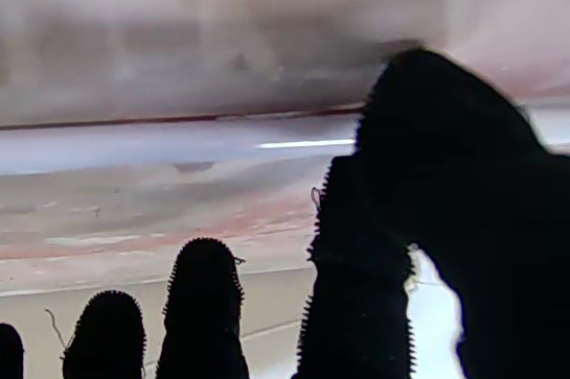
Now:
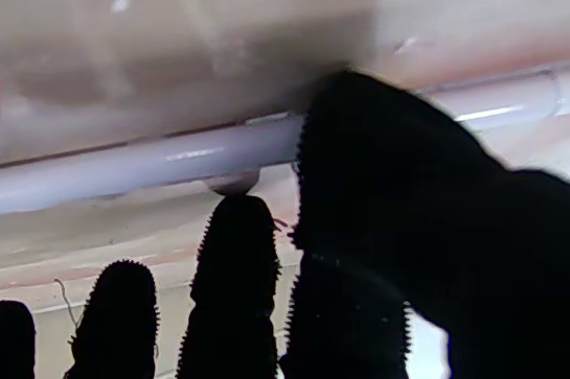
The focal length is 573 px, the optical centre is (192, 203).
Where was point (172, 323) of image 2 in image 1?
hidden
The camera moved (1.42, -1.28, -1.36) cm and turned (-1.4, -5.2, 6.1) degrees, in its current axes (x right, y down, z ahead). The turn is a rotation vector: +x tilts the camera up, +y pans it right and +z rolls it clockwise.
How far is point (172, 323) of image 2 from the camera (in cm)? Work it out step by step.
Match in image 1: hidden, so can't triangulate
Depth ~ 36.8 cm
